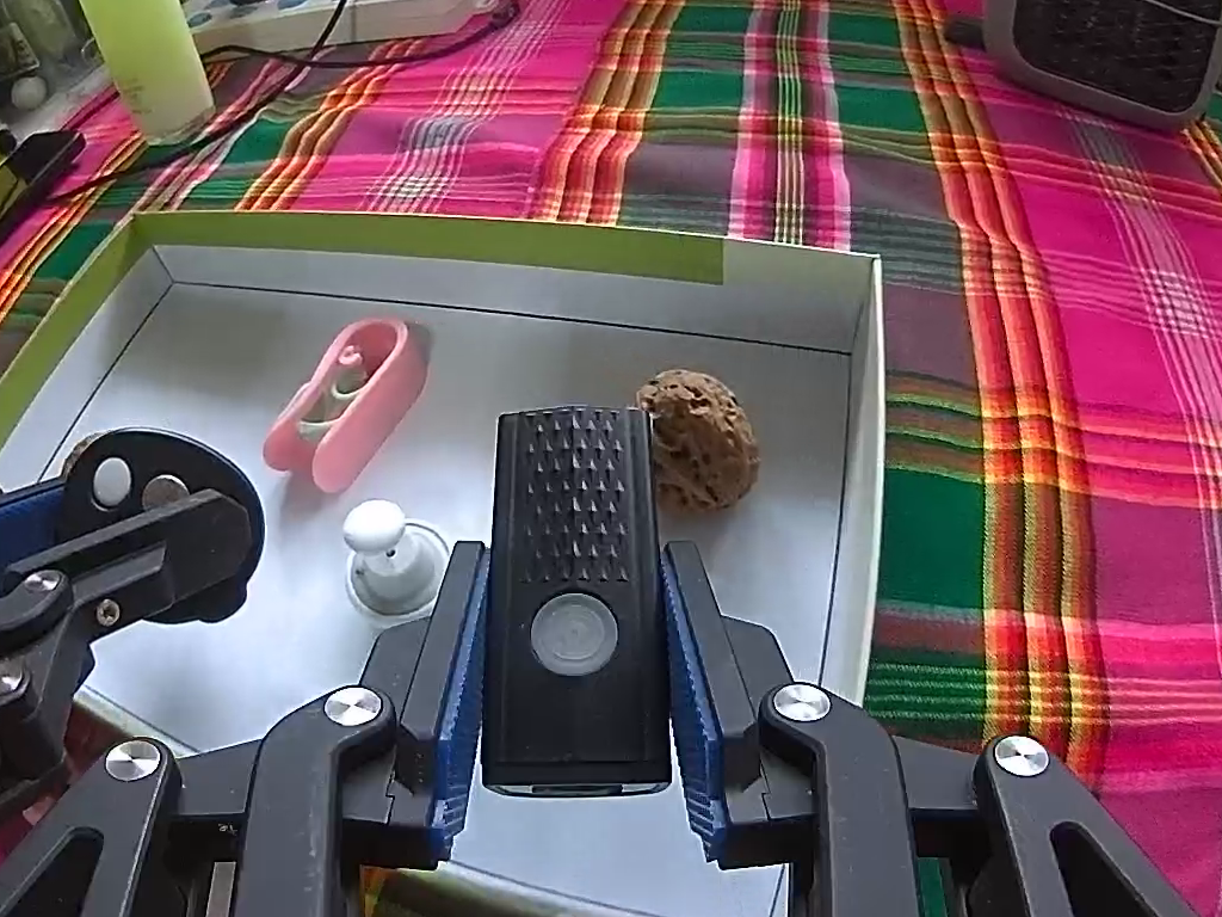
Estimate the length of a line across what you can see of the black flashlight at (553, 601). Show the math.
True size ≈ 2.6 cm
Edge pixels: (488, 601), (660, 601)
Size in pixels = 660 − 488 = 172 px
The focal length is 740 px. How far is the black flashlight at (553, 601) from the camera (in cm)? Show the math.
Distance = focal length × true size ÷ size in pixels = 740 × 2.6 ÷ 172 = 11.2 cm
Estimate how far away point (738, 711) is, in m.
0.077
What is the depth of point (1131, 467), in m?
0.150
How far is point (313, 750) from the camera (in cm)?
7.0
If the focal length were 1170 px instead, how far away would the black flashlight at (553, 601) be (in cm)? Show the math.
Distance = focal length × true size ÷ size in pixels = 1170 × 2.6 ÷ 172 = 17.7 cm
